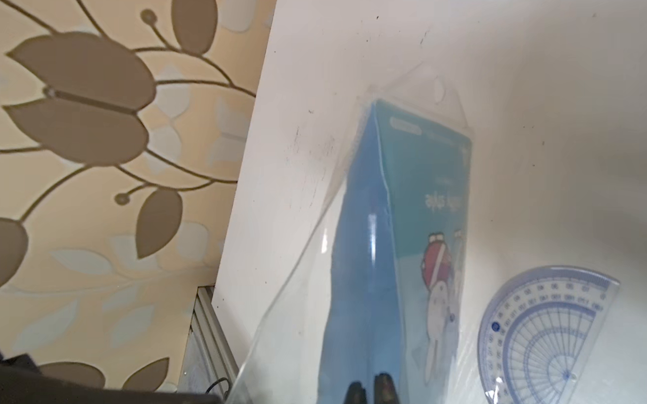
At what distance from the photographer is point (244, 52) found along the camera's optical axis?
1.781 feet

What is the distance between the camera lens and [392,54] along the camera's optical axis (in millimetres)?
259

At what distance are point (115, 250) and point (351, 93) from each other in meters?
0.446

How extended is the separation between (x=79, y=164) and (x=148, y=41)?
0.179 meters

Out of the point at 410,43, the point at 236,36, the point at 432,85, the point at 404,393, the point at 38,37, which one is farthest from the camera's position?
the point at 236,36

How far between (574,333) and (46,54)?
0.572m

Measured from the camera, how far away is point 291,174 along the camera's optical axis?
0.374 meters

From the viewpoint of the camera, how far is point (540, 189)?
0.148 m

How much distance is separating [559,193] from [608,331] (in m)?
0.058

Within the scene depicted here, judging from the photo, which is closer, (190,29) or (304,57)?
(304,57)

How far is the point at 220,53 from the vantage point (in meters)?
0.527

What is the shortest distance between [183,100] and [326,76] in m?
0.279

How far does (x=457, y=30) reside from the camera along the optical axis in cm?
20.8

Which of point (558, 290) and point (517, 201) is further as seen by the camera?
point (517, 201)

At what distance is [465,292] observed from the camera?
180 mm

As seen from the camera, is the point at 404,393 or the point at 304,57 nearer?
the point at 404,393

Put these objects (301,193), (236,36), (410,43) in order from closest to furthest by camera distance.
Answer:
(410,43), (301,193), (236,36)

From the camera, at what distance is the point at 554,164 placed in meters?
0.144

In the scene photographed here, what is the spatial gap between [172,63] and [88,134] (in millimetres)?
141

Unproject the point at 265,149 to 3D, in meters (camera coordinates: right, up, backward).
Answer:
(-0.072, 0.064, -0.445)

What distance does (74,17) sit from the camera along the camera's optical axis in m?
0.440

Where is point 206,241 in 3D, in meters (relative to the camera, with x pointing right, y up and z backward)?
(-0.200, -0.066, -0.606)

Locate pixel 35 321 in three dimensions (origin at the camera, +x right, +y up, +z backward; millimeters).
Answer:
(-404, -159, -520)
